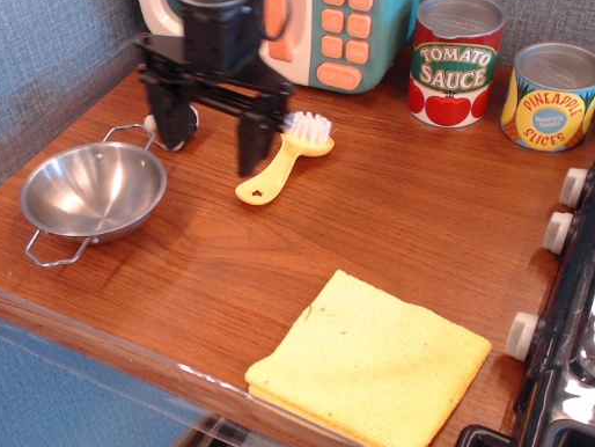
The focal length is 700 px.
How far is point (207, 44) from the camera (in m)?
0.374
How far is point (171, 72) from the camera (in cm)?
41.4
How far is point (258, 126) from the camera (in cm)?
39.1
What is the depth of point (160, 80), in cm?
40.6
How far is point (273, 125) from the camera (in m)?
0.398
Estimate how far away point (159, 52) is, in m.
0.398
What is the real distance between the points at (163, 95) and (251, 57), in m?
0.056
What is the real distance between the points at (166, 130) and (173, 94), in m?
0.024
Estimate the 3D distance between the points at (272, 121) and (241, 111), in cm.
2.0
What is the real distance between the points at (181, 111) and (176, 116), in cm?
0.5
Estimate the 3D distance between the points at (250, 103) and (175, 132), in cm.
6.2
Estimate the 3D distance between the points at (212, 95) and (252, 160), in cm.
4.4
